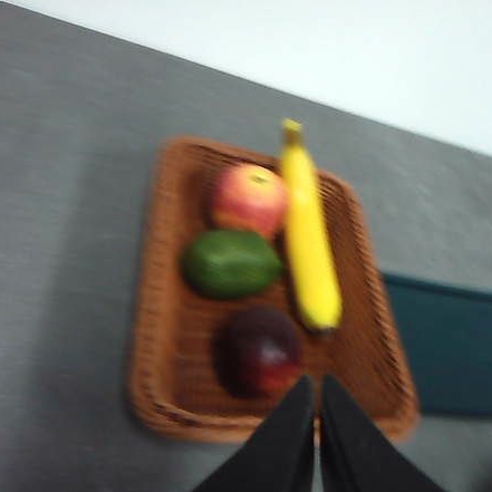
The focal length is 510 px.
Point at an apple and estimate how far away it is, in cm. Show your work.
Pixel: (248, 198)
Edge pixels: (212, 190), (285, 207)
Size in pixels = √((285 − 212)² + (207 − 190)²) = 75 px
Physical size ≈ 6.5 cm
Distance from the camera = focal length × physical size / size in pixels = 510 × 6.5 / 75 = 44.2 cm
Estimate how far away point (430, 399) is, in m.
0.45
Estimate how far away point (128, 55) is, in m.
0.64
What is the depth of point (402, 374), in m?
0.37
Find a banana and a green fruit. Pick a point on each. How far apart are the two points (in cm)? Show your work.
Banana: pixel (317, 295), depth ≈ 41.6 cm
Green fruit: pixel (228, 264), depth ≈ 38.6 cm
Gap across the image ≈ 7.2 cm
Depth gap = 41.6 − 38.6 = 3.0 cm
Total distance = √(gap across the image² + depth gap²) = √(7.2² + 3.0²) = 7.8 cm
